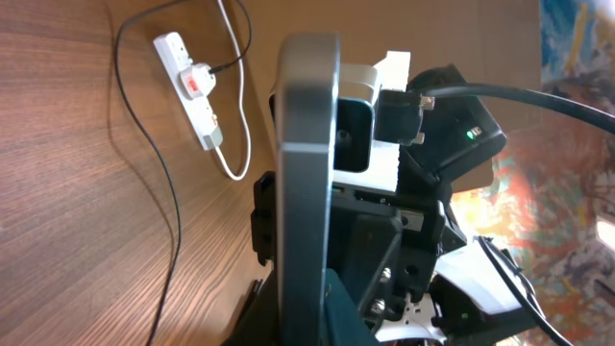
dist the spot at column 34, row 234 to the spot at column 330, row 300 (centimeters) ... 31
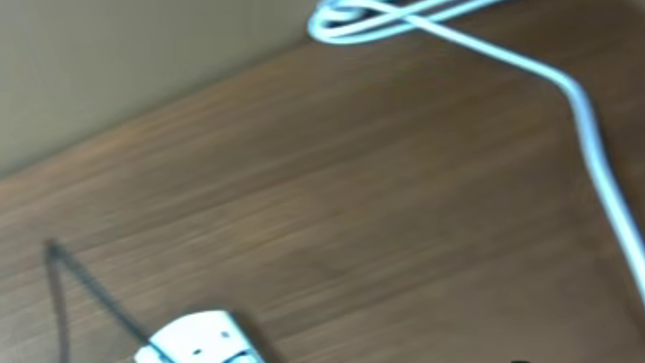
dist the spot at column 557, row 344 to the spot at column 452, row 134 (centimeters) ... 17
